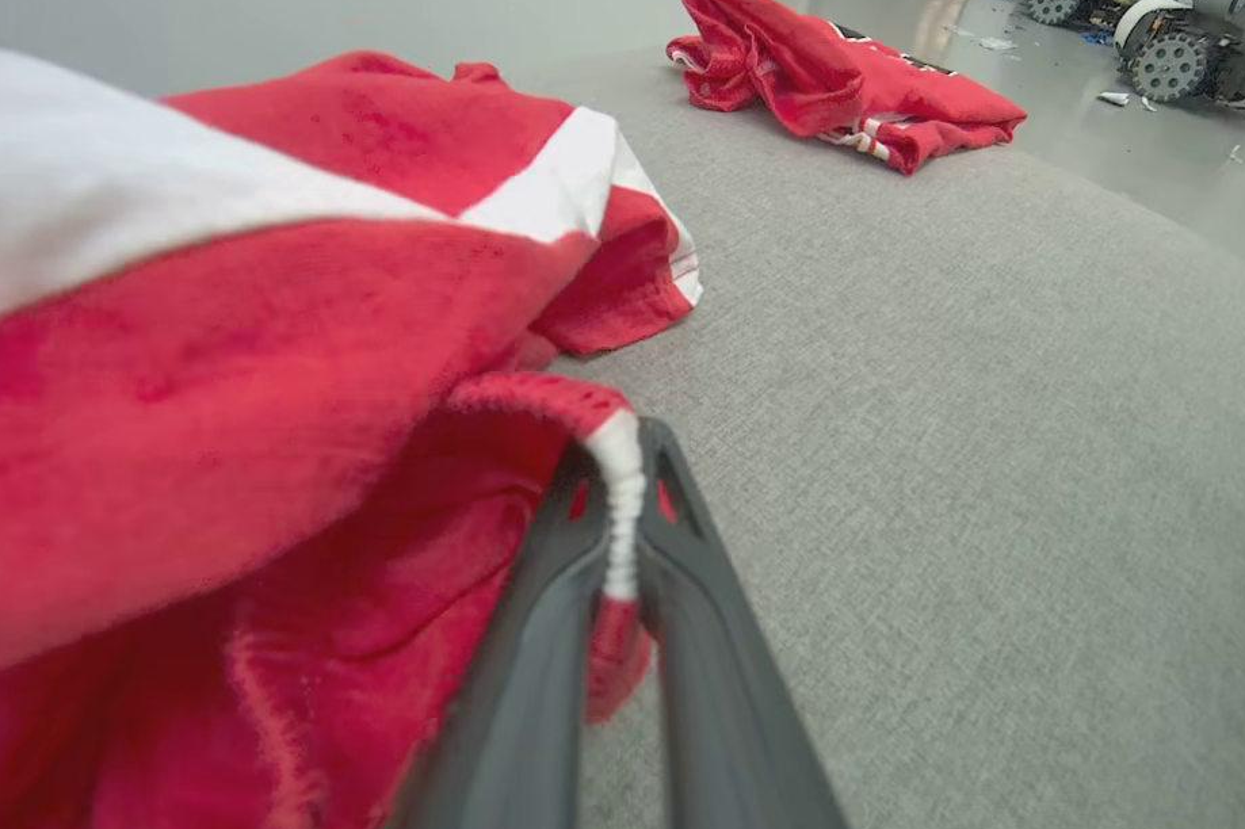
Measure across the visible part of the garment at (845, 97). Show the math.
Actual span ≈ 17.1 cm
Opposite edges: (697, 34), (964, 148)
Apparent span = √((964 − 697)² + (148 − 34)²) = 290 px
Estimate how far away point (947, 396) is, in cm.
21.8
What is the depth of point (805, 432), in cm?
19.2
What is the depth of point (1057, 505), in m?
0.194
